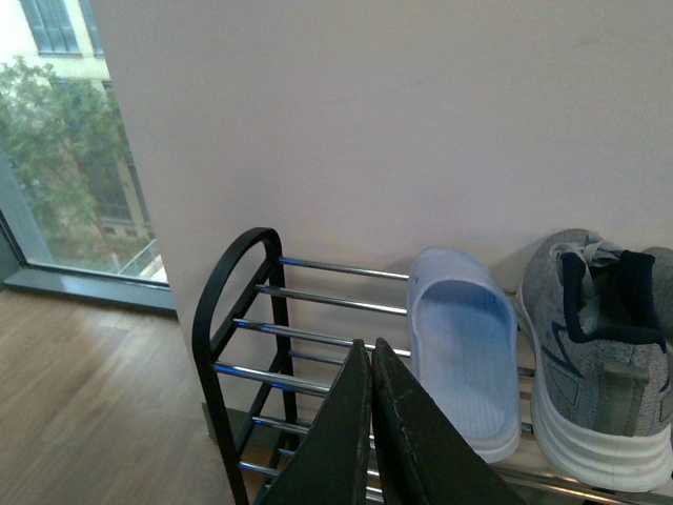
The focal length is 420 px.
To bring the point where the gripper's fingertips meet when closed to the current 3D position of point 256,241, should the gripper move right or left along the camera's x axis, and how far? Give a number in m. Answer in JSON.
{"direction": "left", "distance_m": 0.093}

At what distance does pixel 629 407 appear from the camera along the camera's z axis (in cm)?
23.7

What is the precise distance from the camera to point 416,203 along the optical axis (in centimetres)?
47.6

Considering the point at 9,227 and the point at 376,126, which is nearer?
the point at 376,126

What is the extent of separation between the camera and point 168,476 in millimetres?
840

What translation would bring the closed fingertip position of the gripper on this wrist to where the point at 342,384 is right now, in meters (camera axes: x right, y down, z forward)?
(-0.007, 0.002, -0.020)

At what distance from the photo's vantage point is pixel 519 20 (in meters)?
0.369

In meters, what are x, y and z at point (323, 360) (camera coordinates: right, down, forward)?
(-0.019, 0.148, 0.605)

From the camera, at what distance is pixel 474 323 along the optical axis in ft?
1.279

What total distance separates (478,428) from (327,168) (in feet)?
1.011

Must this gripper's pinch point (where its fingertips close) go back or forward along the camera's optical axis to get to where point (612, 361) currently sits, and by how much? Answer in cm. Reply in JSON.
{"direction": "forward", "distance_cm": 13.0}

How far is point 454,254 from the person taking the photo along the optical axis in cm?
44.7

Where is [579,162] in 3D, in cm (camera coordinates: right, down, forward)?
(24.4, -9.6, 41.7)

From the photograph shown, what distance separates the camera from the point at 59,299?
1335 mm

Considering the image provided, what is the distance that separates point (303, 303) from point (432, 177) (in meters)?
0.263

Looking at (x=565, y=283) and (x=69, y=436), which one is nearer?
(x=565, y=283)

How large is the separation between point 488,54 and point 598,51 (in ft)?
0.307

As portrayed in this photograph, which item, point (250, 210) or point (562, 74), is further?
point (250, 210)

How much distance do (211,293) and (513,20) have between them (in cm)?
36.1

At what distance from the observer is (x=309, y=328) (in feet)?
2.069

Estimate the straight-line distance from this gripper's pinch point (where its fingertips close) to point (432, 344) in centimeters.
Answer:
28.6

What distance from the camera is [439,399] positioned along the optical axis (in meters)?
0.329

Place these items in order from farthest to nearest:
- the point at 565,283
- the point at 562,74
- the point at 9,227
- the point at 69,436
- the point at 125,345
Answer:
the point at 9,227, the point at 125,345, the point at 69,436, the point at 562,74, the point at 565,283

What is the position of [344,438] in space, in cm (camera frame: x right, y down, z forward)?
(0.1, 2.9, 6.7)

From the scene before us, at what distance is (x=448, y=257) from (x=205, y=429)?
74.6 cm

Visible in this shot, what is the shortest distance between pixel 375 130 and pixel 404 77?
0.197ft

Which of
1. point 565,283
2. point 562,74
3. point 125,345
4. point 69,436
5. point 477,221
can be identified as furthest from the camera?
point 125,345
